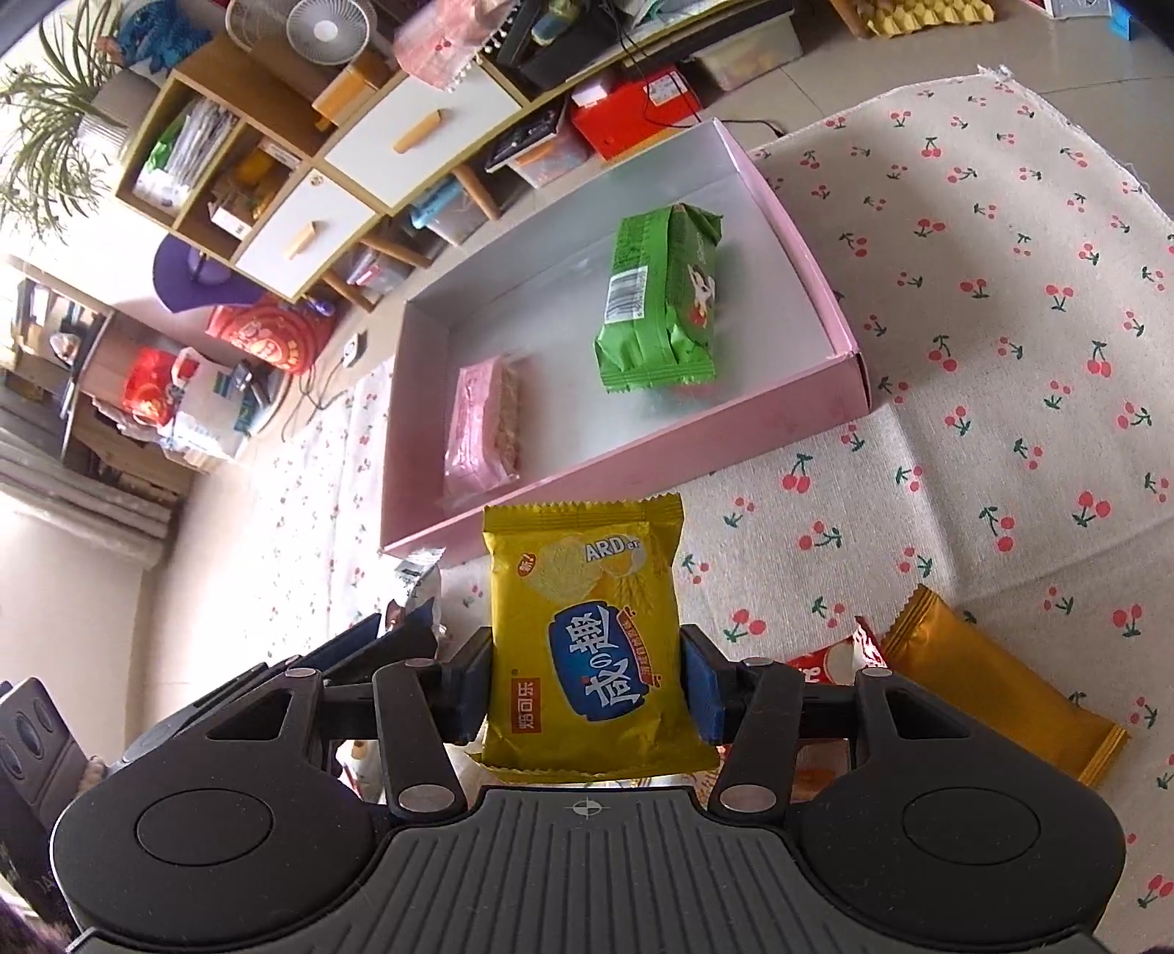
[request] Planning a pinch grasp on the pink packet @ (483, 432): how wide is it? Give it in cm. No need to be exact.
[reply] 4 cm
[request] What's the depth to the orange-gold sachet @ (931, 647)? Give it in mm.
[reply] 156 mm
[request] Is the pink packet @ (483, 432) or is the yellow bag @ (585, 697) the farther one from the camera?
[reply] the pink packet
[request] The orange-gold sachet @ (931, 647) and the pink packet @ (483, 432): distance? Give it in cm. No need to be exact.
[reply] 23 cm
